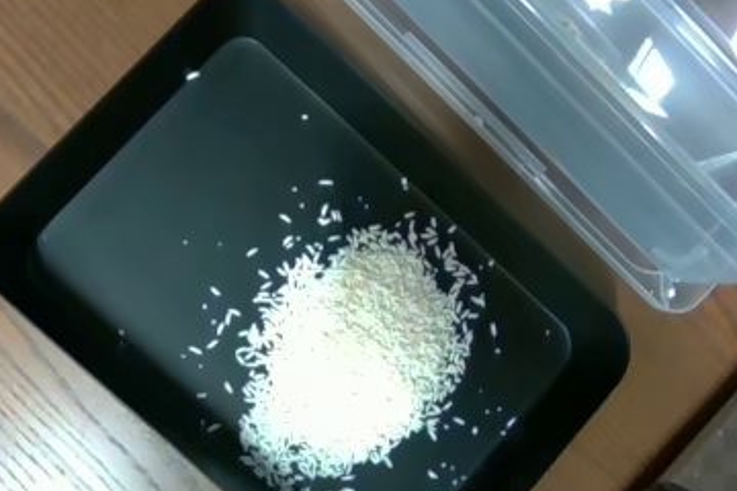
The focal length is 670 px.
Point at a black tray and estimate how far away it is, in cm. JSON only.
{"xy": [240, 119], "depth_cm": 34.8}
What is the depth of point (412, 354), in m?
0.351
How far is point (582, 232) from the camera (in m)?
0.363
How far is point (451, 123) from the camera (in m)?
0.361
